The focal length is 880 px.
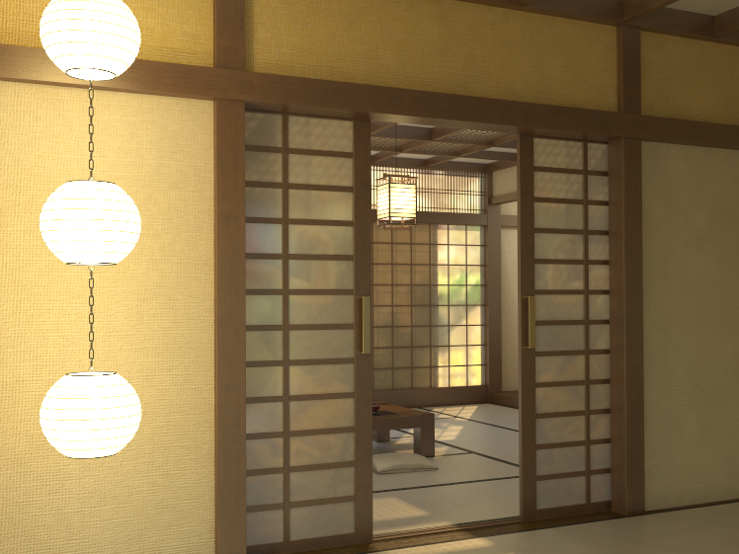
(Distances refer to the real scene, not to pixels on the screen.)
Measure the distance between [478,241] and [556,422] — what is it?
601 cm

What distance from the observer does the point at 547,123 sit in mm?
4904

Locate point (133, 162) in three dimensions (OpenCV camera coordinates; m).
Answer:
(-1.08, -0.52, 4.06)

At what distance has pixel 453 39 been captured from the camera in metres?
4.76

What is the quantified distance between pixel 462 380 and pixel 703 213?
5707 mm

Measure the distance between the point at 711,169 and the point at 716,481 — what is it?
1968 millimetres

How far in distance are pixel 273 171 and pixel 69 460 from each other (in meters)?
1.68

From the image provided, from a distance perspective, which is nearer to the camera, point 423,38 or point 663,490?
point 423,38

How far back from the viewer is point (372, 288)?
408 inches

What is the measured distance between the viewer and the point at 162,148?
162 inches

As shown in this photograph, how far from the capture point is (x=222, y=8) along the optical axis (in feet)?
13.8

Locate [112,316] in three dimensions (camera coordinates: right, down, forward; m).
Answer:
(-1.16, 0.18, 4.01)

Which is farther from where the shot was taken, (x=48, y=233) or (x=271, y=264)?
(x=271, y=264)

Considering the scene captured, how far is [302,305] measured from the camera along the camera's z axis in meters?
4.50

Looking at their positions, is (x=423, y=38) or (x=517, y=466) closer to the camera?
(x=423, y=38)

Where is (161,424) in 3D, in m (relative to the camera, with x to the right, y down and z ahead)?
(-0.96, 0.68, 4.08)

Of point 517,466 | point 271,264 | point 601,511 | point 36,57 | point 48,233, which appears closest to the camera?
point 48,233

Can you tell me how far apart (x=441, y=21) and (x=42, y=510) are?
3128mm

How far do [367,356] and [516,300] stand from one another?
22.3 ft

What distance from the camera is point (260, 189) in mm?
4433

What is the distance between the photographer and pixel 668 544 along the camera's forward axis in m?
4.43

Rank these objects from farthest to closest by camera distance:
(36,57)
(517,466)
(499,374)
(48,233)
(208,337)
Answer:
(499,374)
(517,466)
(208,337)
(36,57)
(48,233)

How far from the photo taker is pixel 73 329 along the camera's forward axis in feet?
12.9
